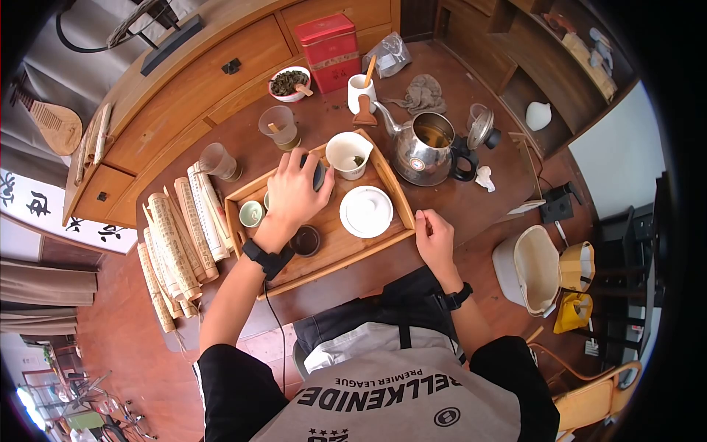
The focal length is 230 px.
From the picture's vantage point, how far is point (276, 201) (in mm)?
350

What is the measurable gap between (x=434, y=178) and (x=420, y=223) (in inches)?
3.96

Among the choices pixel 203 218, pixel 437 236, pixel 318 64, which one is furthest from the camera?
pixel 203 218

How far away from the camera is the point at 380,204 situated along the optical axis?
388 mm

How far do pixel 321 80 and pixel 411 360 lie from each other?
0.657 metres

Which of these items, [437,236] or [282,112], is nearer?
[437,236]

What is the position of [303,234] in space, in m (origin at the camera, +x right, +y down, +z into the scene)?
(-0.047, 0.010, 0.455)

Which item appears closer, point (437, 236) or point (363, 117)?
point (437, 236)

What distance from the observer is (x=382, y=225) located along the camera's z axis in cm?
38.9

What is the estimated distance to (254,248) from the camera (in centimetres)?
33.6

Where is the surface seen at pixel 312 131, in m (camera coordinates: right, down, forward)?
(-0.037, -0.243, 0.527)

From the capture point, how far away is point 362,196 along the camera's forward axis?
0.397 m

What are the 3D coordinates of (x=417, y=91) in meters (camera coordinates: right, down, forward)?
(0.216, -0.330, 0.437)

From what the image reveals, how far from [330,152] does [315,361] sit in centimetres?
48.6

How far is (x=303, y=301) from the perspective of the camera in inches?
18.51

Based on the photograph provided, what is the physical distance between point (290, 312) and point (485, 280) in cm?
99.6

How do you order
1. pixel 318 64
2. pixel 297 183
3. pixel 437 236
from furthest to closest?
pixel 318 64, pixel 437 236, pixel 297 183

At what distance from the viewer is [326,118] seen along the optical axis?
20.46 inches

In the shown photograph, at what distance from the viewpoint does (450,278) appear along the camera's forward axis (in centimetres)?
37.4

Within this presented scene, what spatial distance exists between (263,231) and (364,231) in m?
0.171

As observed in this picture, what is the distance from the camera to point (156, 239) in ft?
1.520

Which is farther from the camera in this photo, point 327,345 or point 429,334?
point 327,345

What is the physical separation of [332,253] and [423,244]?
0.180 metres
